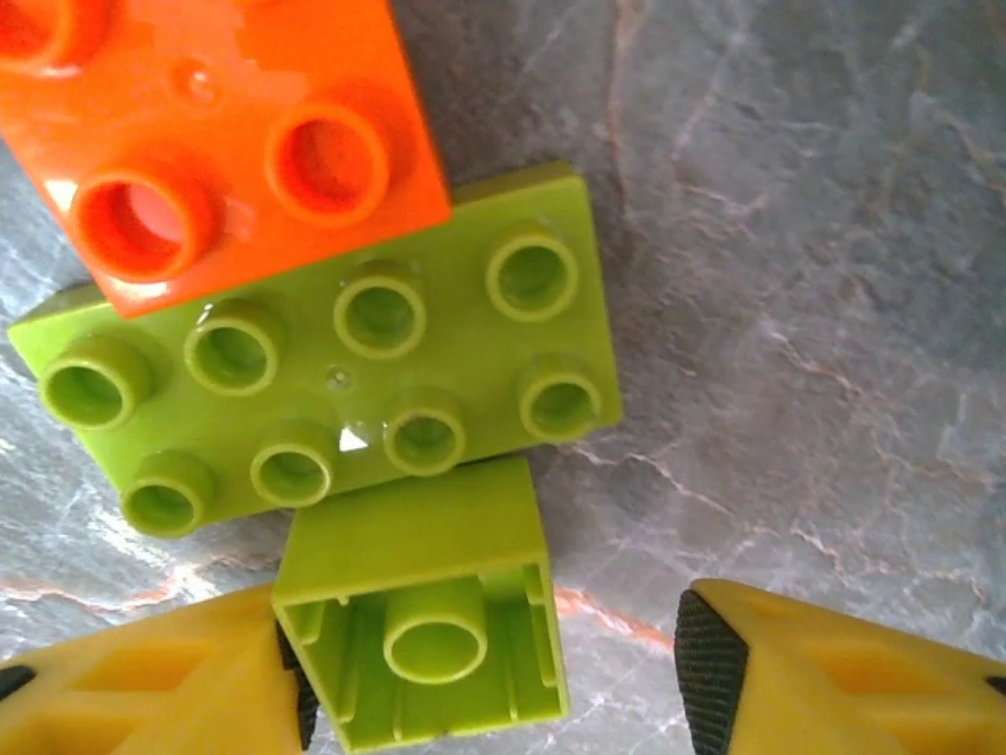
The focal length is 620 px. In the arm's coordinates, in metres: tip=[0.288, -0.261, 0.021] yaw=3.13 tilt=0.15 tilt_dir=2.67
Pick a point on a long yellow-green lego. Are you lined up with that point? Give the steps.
Long yellow-green lego: at (332, 395)
Spot straight below the gripper: (503, 607)
Gap right in the image ~ -0.018 m
Gap up in the image ~ 0.040 m
Image right, in the arm's axes = (cos(yaw), sin(yaw)) = (cos(3.13), sin(3.13)) = (-1.000, 0.012)
Image up, in the arm's axes = (-sin(yaw), cos(yaw)) = (-0.012, -1.000)
Move = gap right * image right + gap up * image up = -0.018 * (-1.000, 0.012) + 0.040 * (-0.012, -1.000) = (0.018, -0.040) m
Goal = tip + move = (0.288, -0.261) + (0.018, -0.040) = (0.306, -0.301) m
Length of the move = sqrt(0.018**2 + (-0.040)**2) = 0.044 m
Lined up (within 0.02 m)? 0.044 >= 0.02, so no
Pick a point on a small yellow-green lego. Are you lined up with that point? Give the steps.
Small yellow-green lego: at (422, 604)
Spot straight below the gripper: (503, 607)
Gap right in the image ~ -0.011 m
Gap up in the image ~ 0.015 m
Image right, in the arm's axes = (cos(yaw), sin(yaw)) = (cos(3.13), sin(3.13)) = (-1.000, 0.012)
Image up, in the arm's axes = (-sin(yaw), cos(yaw)) = (-0.012, -1.000)
Move = gap right * image right + gap up * image up = -0.011 * (-1.000, 0.012) + 0.015 * (-0.012, -1.000) = (0.011, -0.015) m
Goal = tip + move = (0.288, -0.261) + (0.011, -0.015) = (0.299, -0.276) m
Length of the move = sqrt(0.011**2 + (-0.015)**2) = 0.019 m
Lined up (within 0.02 m)? 0.019 < 0.02, so yes
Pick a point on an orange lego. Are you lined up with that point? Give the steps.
Orange lego: at (222, 128)
Spot straight below the gripper: (503, 607)
Gap right in the image ~ -0.022 m
Gap up in the image ~ 0.070 m
Image right, in the arm's axes = (cos(yaw), sin(yaw)) = (cos(3.13), sin(3.13)) = (-1.000, 0.012)
Image up, in the arm's axes = (-sin(yaw), cos(yaw)) = (-0.012, -1.000)
Move = gap right * image right + gap up * image up = -0.022 * (-1.000, 0.012) + 0.070 * (-0.012, -1.000) = (0.021, -0.070) m
Goal = tip + move = (0.288, -0.261) + (0.021, -0.070) = (0.309, -0.331) m
Length of the move = sqrt(0.021**2 + (-0.070)**2) = 0.073 m
Lined up (within 0.02 m)? 0.073 >= 0.02, so no
